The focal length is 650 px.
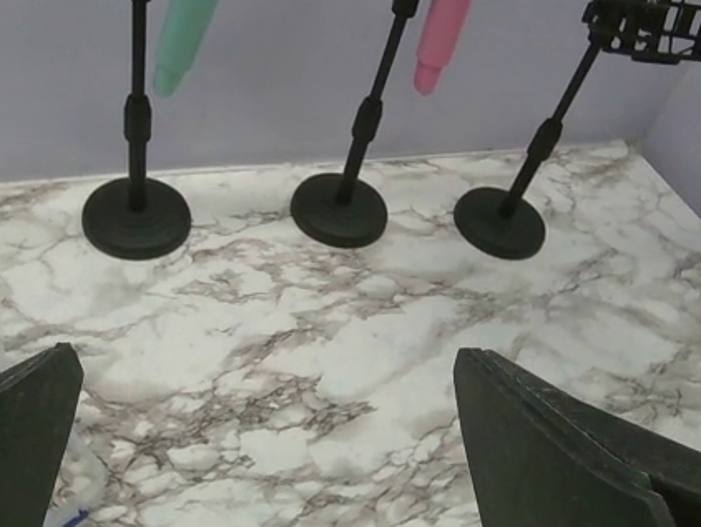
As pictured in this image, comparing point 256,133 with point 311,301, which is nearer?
point 311,301

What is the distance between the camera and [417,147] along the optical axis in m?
0.857

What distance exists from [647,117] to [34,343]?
88.5 centimetres

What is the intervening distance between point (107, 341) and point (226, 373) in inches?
4.34

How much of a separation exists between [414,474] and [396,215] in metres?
0.320

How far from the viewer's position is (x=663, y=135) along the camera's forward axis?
990mm

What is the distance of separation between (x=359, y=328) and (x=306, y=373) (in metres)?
0.079

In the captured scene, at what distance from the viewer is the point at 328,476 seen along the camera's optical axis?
1.732 ft

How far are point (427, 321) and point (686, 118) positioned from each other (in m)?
0.553

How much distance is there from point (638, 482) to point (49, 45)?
0.634 meters

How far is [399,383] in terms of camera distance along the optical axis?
60.8 cm

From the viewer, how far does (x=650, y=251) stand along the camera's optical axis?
2.730ft

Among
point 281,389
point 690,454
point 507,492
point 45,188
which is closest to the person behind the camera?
point 690,454

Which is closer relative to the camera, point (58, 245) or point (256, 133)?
point (58, 245)

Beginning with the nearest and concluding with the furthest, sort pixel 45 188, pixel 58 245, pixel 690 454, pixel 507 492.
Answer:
pixel 690 454 < pixel 507 492 < pixel 58 245 < pixel 45 188

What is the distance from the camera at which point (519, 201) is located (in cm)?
76.5

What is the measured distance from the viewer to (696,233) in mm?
883

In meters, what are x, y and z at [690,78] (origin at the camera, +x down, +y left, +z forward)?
(-0.255, -0.469, 0.944)

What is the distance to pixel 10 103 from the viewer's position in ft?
1.989

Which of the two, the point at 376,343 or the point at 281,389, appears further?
the point at 376,343

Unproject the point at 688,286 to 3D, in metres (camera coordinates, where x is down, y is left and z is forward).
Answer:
(0.028, -0.401, 0.804)

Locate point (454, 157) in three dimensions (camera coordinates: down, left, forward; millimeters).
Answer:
(-139, -135, 873)

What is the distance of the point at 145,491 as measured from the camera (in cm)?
48.2
